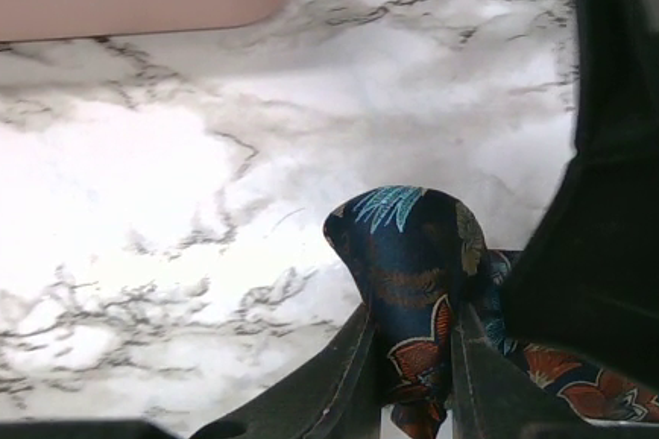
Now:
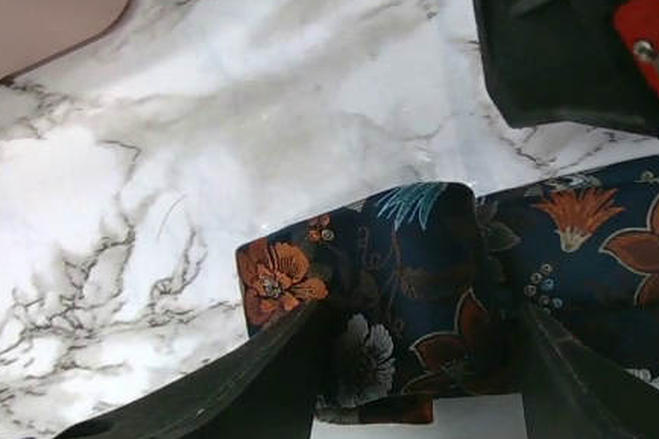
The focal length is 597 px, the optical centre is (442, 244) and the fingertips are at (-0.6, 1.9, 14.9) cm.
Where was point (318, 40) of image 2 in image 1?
[465, 99]
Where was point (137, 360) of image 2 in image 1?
[212, 367]
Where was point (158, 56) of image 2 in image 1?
[296, 66]
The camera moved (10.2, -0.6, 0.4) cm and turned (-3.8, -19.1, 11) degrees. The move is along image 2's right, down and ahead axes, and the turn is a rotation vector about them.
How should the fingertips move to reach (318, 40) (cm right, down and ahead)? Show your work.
Match in image 1: (465, 99)
Lens distortion: small
Without the rotation = (465, 99) rotated by (3.8, 19.1, -11) degrees = (640, 23)
Shift in x = 640 − 318 = 322 px
Pixels from centre = 640 − 442 = 198 px
Depth = (focal length × move right − pixels from centre × move ahead) ÷ shift = (597 × 10.2 − 198 × 0.4) ÷ 322 = (6089.4 − 79.2) ÷ 322 = 6010.2 ÷ 322 = 18.7 cm
Right of the camera = (x − centre x) × depth ÷ focal length = (318 − 442) × 18.7 ÷ 597 = -3.9 cm
Down from the camera = (y − centre y) × depth ÷ focal length = (40 − 244) × 18.7 ÷ 597 = -6.4 cm
From the fingertips = (right, down, depth) − fingertips = (-3.9, -6.4, 18.7) − (-0.6, 1.9, 14.9) = (-3.3, -8.3, 3.8) cm
Between the fingers? no
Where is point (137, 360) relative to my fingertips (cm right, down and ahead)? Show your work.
Match in image 1: (212, 367)
Lens distortion: small
Without the rotation = (212, 367) rotated by (3.8, 19.1, -11) degrees = (443, 340)
Shift in x = 443 − 137 = 306 px
Pixels from centre = 443 − 442 = 1 px
Depth = (focal length × move right − pixels from centre × move ahead) ÷ shift = (597 × 10.2 − 1 × 0.4) ÷ 306 = (6089.4 − 0.4) ÷ 306 = 6089 ÷ 306 = 19.9 cm
Right of the camera = (x − centre x) × depth ÷ focal length = (137 − 442) × 19.9 ÷ 597 = -10.2 cm
Down from the camera = (y − centre y) × depth ÷ focal length = (360 − 244) × 19.9 ÷ 597 = 3.9 cm
From the fingertips = (right, down, depth) − fingertips = (-10.2, 3.9, 19.9) − (-0.6, 1.9, 14.9) = (-9.6, 2.0, 5.0) cm
Between the fingers? no
